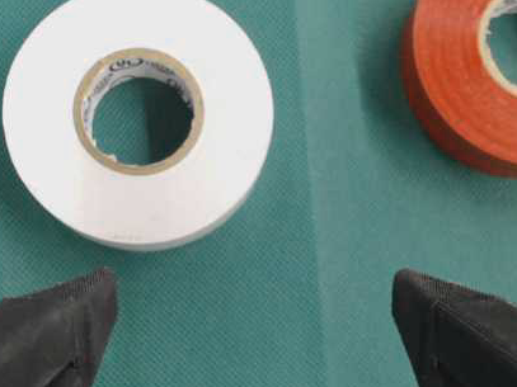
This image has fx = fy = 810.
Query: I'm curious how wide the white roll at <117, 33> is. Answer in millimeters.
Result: 76 mm.
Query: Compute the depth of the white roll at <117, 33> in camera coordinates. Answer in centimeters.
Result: 22.9 cm.
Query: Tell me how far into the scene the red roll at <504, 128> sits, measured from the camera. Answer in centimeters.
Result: 23.0 cm.
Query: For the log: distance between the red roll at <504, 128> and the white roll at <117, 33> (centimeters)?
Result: 11.3 cm.
